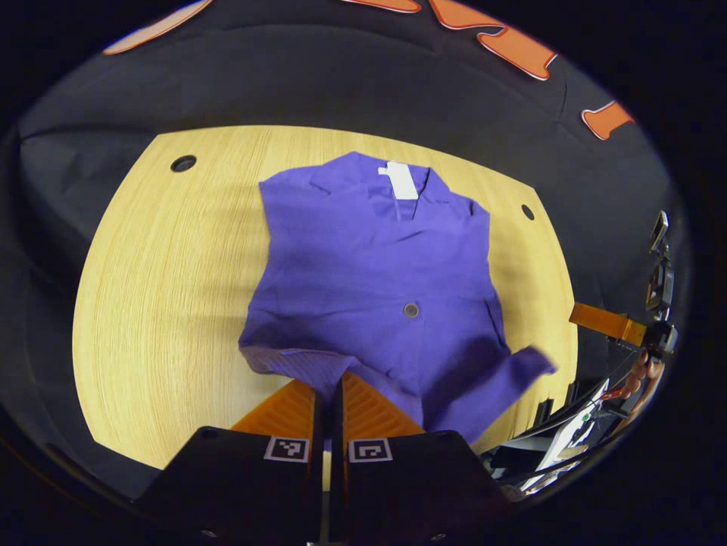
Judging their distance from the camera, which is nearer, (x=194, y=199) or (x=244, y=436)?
(x=244, y=436)

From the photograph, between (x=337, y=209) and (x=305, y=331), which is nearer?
(x=305, y=331)

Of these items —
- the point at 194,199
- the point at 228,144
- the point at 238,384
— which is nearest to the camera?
the point at 238,384

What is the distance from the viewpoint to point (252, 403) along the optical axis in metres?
0.253

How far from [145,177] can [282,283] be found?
43.6cm

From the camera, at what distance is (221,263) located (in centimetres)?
31.3

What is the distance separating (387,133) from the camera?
507 millimetres

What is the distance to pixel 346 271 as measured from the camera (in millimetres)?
346

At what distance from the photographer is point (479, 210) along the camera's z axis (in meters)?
0.479

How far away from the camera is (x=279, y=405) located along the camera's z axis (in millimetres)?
92

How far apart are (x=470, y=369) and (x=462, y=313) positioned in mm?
109

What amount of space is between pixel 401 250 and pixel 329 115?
373 millimetres

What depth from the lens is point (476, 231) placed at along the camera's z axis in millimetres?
457

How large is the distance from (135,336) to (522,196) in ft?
3.391

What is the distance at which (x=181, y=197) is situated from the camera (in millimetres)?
332

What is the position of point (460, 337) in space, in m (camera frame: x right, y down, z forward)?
(0.163, 0.117, 0.367)

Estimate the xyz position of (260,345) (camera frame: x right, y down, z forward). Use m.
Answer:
(-0.130, 0.107, 0.279)

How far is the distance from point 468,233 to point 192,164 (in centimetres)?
59.0

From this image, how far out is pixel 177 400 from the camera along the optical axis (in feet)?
0.713

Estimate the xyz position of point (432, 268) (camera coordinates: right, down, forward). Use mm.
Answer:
(115, -10, 392)

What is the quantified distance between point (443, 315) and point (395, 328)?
0.089 m

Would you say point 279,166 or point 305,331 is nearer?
point 305,331

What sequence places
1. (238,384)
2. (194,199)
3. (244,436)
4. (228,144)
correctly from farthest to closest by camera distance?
(228,144), (194,199), (238,384), (244,436)
